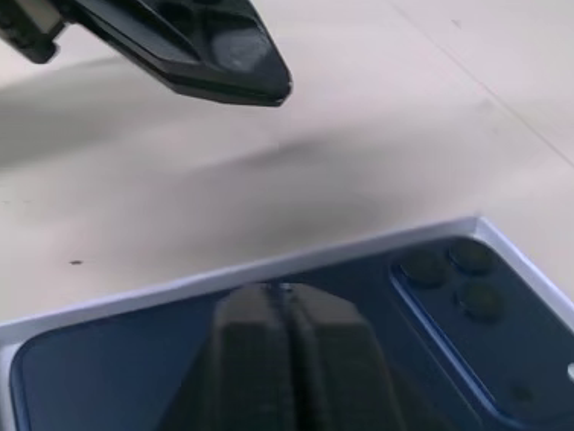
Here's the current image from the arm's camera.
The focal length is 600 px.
Question: The spot at <510, 280> — depth? Answer in a sentence.
Answer: The spot at <510, 280> sits about 19.2 centimetres away.

Question: what depth is the spot at <244, 372> at
Answer in a sentence.
Answer: It's about 6.7 centimetres away.

Question: Is the spot at <224, 84> more in the foreground than the spot at <437, 241>? (Y/N)
Answer: Y

Question: Say whether the spot at <291, 128> is located less than 14 centimetres from the camera that shot this. (Y/N)
Answer: N

Question: What's the z-distance of the spot at <483, 145> from the camera? Tell me briefly.
Answer: Somewhere near 30.8 centimetres.

